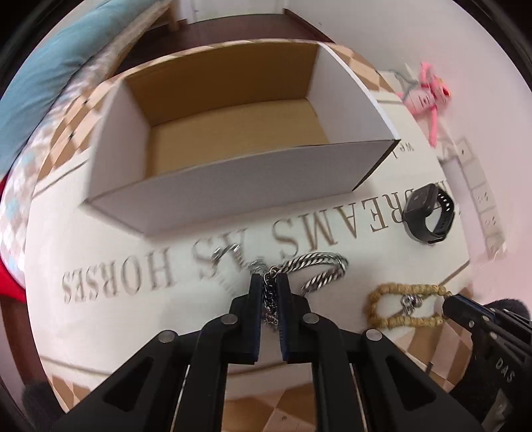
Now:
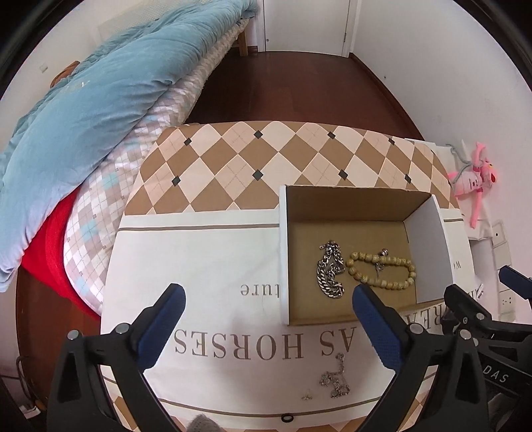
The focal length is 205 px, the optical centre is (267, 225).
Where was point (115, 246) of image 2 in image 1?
[30, 214]
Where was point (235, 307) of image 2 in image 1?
[101, 231]
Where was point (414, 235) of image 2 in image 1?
[320, 104]
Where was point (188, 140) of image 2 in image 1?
[86, 100]
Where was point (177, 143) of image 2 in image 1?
[78, 107]
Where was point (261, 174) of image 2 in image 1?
hidden
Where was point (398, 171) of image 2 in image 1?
hidden
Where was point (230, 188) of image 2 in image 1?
hidden
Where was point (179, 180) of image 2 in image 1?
[73, 134]
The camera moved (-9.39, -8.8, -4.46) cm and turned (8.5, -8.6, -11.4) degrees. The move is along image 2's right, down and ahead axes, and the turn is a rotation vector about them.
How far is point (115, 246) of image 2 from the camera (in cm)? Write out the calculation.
In image 1: (30, 214)
Lens distortion: too large to triangulate
Estimated depth ≈ 23.7 cm
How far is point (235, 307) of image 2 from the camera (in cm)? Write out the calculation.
In image 1: (101, 231)
Lens distortion: too large to triangulate
Estimated depth ≈ 20.5 cm
